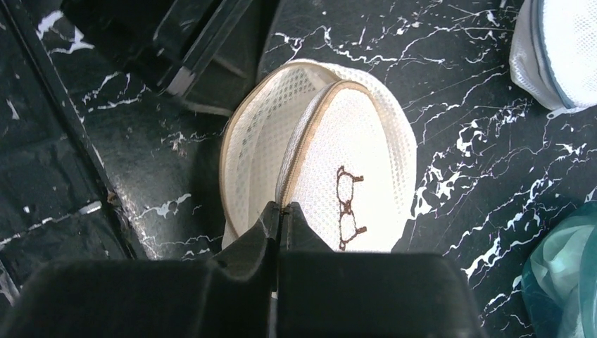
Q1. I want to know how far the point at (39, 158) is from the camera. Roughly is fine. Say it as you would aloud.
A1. twenty centimetres

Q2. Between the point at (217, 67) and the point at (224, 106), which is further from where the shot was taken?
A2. the point at (224, 106)

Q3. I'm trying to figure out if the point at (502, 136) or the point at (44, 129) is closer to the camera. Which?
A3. the point at (44, 129)

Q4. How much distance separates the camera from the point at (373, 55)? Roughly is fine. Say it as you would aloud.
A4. twenty-eight centimetres

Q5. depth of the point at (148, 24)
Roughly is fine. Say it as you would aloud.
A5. nine centimetres

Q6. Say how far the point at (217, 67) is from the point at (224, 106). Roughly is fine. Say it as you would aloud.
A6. three centimetres

